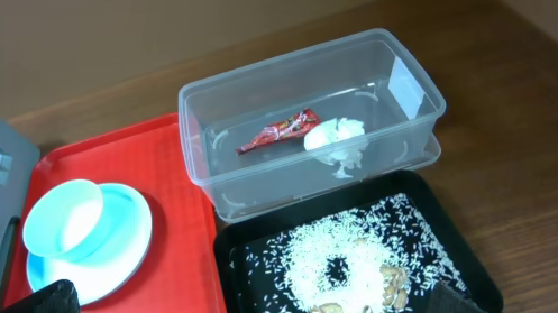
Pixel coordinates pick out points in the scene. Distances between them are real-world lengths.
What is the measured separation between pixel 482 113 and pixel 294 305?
38.2 centimetres

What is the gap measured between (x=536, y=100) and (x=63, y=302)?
637 mm

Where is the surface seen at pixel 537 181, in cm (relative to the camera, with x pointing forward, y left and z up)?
(47.1, -31.9, -3.1)

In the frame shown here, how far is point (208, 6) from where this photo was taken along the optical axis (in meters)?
0.661

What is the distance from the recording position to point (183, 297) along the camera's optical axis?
17.23 inches

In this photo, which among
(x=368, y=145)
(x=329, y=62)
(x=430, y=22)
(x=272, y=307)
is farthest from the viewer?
(x=430, y=22)

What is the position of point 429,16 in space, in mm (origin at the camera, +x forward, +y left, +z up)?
(700, -277, 260)

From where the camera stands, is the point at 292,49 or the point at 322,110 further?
the point at 292,49

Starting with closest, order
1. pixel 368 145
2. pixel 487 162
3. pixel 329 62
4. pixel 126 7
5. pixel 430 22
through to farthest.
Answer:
pixel 368 145 → pixel 487 162 → pixel 329 62 → pixel 126 7 → pixel 430 22

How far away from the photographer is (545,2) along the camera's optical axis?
0.621 metres

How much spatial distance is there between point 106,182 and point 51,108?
272mm

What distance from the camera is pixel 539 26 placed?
2.099ft

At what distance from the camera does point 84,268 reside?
474 mm

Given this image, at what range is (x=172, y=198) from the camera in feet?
1.734

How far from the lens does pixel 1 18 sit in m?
0.575

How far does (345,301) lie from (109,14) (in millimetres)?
593

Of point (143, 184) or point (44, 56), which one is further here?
point (44, 56)

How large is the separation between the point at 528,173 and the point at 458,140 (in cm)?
9.0

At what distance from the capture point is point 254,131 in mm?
581

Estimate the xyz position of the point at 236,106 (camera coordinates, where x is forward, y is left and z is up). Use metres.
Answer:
(0.569, 0.068, 0.079)

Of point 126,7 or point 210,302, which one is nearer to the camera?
point 210,302

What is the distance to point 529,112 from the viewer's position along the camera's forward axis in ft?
1.758

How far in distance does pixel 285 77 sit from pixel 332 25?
24.1 centimetres
